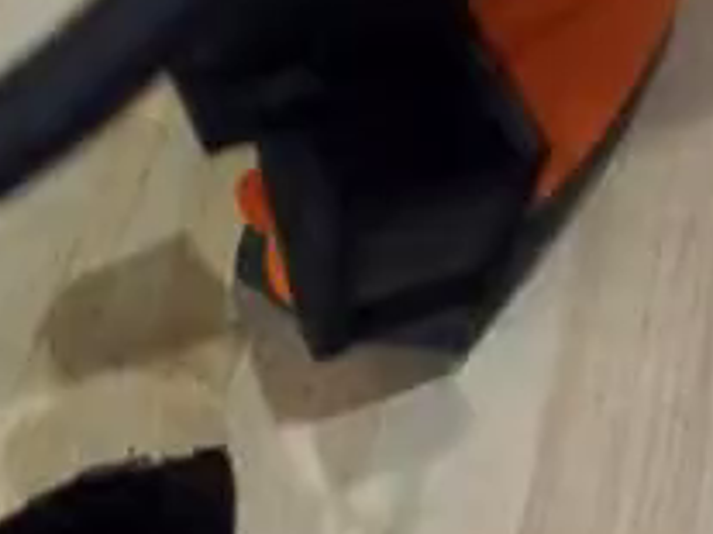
Can you tell if pixel (x=359, y=394) is more than 10 in away from the camera? Yes
Which is closer to the camera if you compare pixel (x=325, y=139) and pixel (x=49, y=415)? pixel (x=325, y=139)
What's the distance to pixel (x=349, y=242) from the camera position? (in inches) No need to be exact. 9
How far does pixel (x=146, y=353) sit from pixel (x=359, y=394)? (in inches) No need to be exact. 3
Which object has the greater depth, pixel (x=297, y=160) or pixel (x=146, y=353)? pixel (x=146, y=353)
How far is pixel (x=163, y=332) from me, looking through this camera? (in inches) No need to be exact. 15
